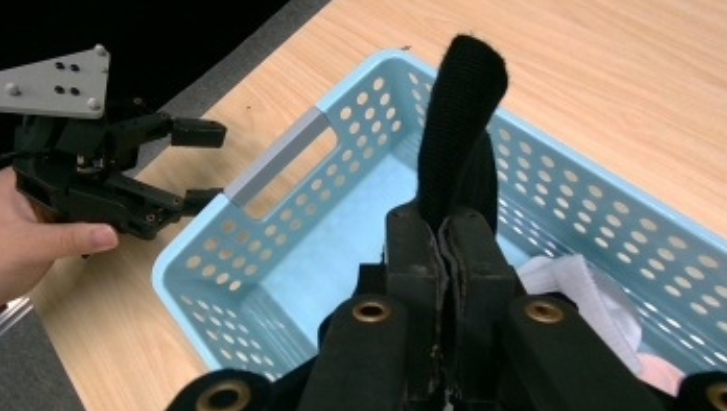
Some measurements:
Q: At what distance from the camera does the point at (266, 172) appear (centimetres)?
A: 28.6 centimetres
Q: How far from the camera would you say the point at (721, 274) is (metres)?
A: 0.200 metres
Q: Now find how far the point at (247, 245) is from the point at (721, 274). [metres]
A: 0.266 metres
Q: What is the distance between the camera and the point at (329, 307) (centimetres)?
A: 31.7 centimetres
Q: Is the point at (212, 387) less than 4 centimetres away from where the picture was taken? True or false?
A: False
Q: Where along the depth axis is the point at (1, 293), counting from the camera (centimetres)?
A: 31.8 centimetres
